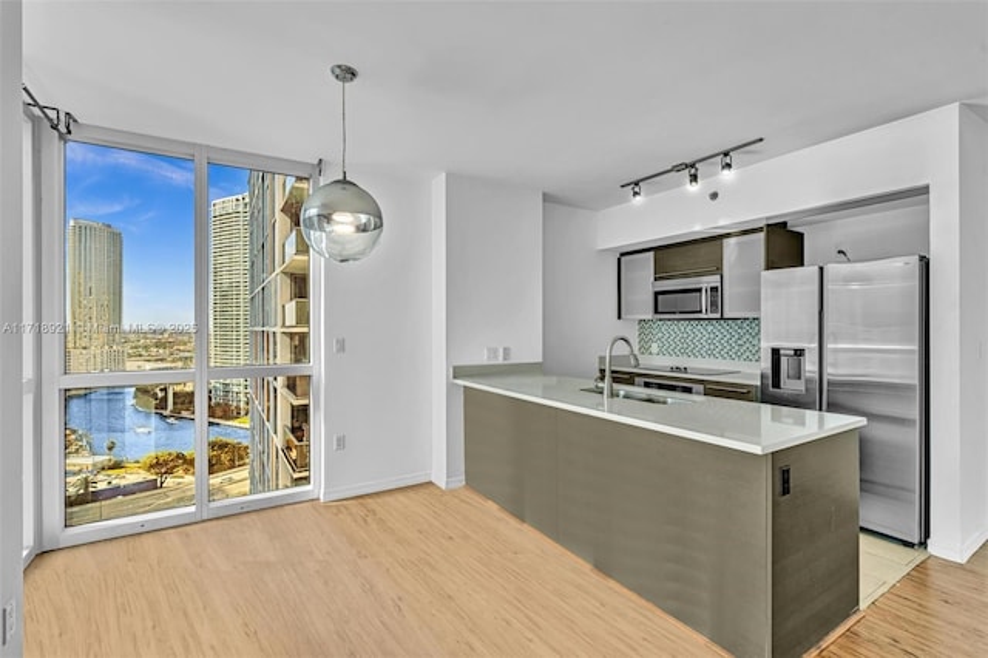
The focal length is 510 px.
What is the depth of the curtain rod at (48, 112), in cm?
285.2
